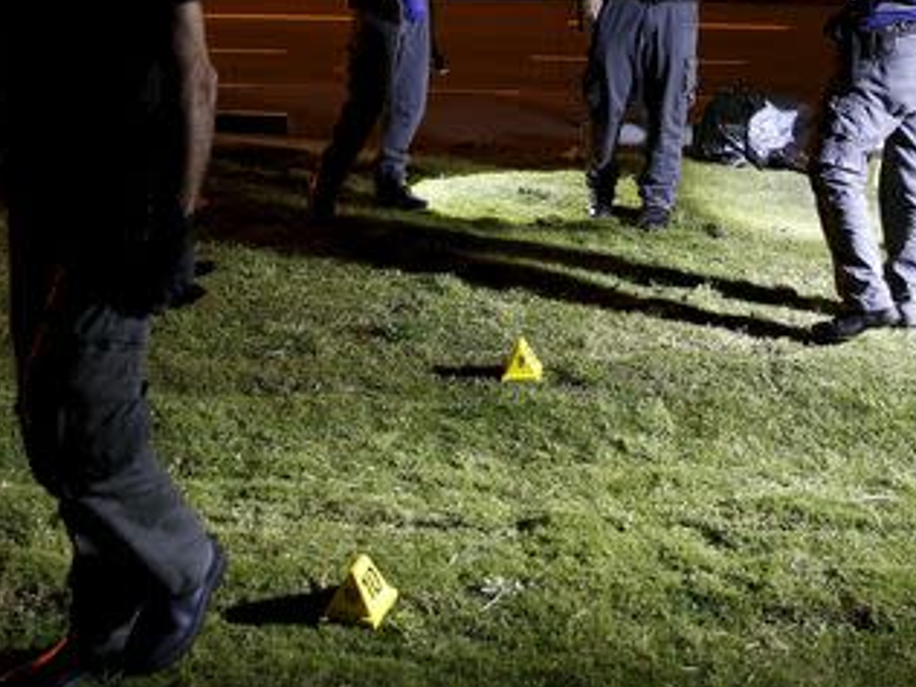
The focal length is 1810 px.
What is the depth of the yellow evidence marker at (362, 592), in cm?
409.0
